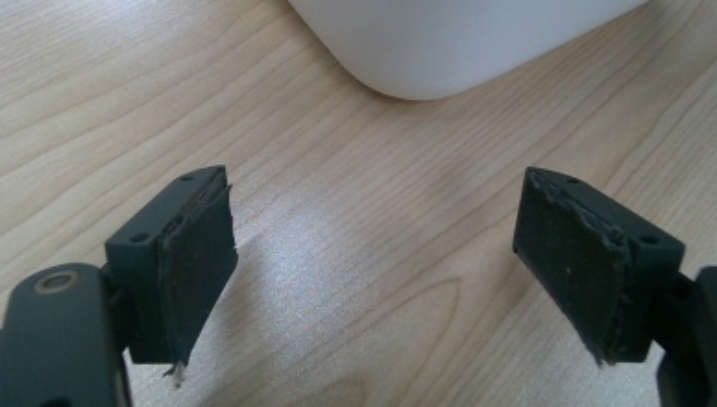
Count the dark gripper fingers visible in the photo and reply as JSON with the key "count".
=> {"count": 2}
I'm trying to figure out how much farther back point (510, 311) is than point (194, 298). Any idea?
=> 3.9 centimeters.
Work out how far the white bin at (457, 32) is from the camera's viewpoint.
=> 10.7 centimeters.
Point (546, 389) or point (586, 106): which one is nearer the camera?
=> Point (546, 389).
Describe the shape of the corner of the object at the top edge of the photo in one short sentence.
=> The corner is smoothly rounded.
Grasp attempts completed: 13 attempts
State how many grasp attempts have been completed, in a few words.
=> 13 attempts
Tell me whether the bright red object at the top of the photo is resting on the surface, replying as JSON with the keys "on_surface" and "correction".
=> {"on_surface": true, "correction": "The object at the top is white, not bright red."}
